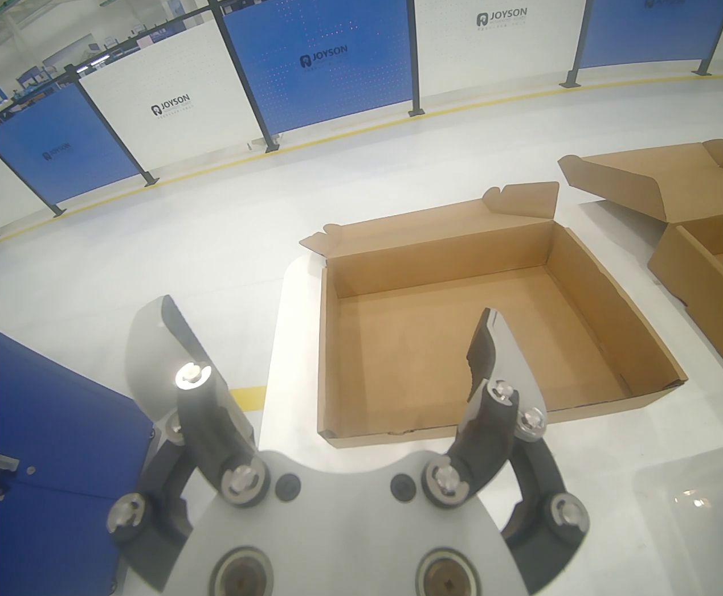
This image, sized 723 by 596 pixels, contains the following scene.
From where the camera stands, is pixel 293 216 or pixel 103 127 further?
pixel 103 127

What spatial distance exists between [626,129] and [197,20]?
11.447ft

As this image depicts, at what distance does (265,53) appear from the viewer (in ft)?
7.293

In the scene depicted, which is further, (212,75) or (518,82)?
(518,82)

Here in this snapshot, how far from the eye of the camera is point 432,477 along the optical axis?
0.199ft

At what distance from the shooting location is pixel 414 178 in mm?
1960

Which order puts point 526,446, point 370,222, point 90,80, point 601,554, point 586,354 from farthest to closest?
point 90,80 → point 370,222 → point 586,354 → point 601,554 → point 526,446

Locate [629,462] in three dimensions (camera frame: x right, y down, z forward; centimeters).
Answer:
(24.6, 15.1, 23.6)

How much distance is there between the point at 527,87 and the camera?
104.78 inches

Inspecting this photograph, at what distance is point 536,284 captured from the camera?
37.3 centimetres

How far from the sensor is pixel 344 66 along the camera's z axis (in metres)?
2.372

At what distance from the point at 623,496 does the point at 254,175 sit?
2.928 metres

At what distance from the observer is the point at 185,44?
208.1cm

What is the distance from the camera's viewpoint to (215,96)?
2.427m

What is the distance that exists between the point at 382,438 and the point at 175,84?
134.06 inches

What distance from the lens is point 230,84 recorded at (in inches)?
93.29

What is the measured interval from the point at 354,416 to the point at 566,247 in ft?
1.087

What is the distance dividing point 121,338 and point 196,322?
19.05 inches

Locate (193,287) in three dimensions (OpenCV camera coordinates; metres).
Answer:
(-1.040, -0.067, 1.631)

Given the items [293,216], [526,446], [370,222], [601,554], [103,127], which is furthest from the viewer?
[103,127]

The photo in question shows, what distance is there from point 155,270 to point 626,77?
4.654 meters

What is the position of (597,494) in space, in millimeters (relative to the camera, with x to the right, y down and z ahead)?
(207, 172, 226)

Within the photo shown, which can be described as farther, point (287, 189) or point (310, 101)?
point (310, 101)
